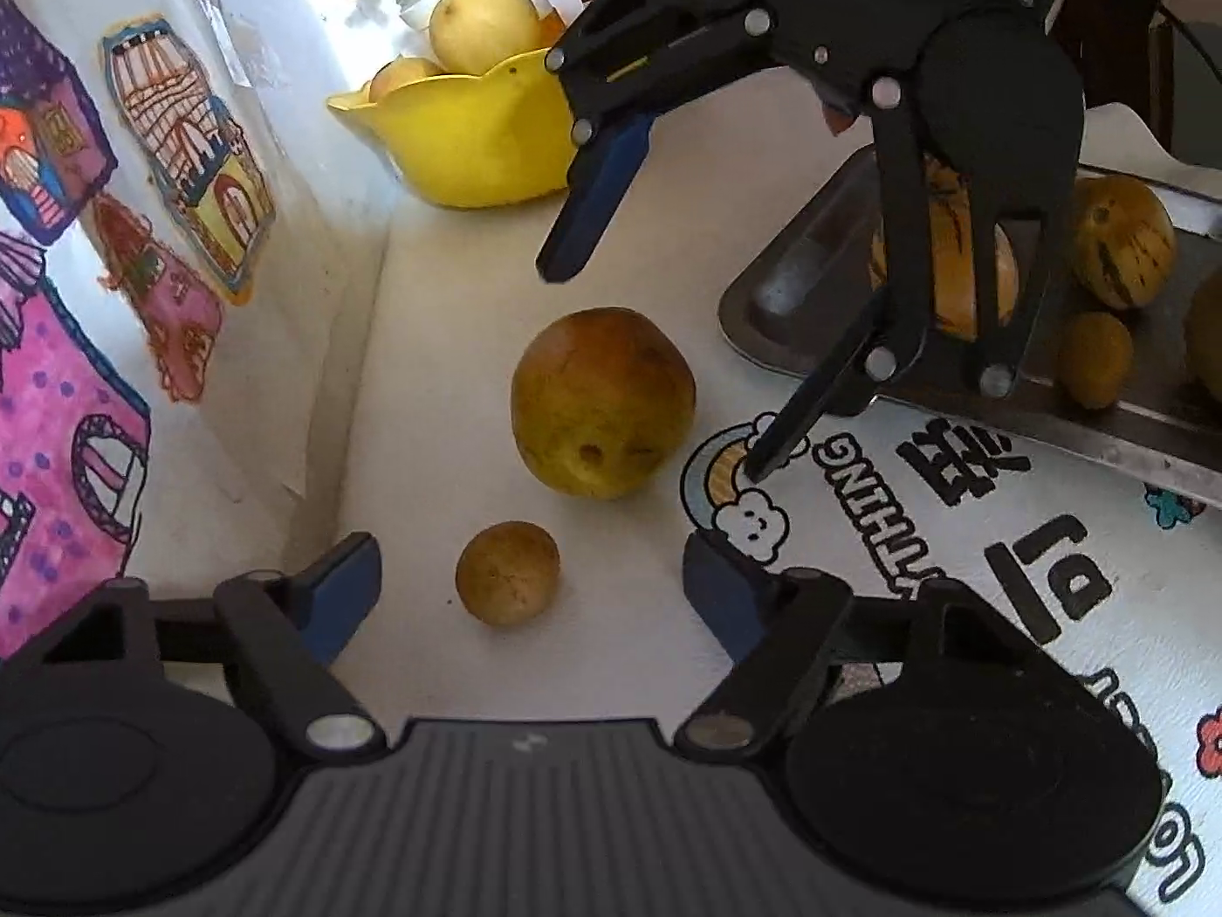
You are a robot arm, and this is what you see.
If the camera image were flipped horizontally, on which side of the rainbow cartoon would the small round tan fruit at pixel (507,573) appear, left or right?
Right

If a cover slid in from the right edge of the image, would the small round tan fruit at pixel (507,573) be hidden before or after the rainbow cartoon?
After

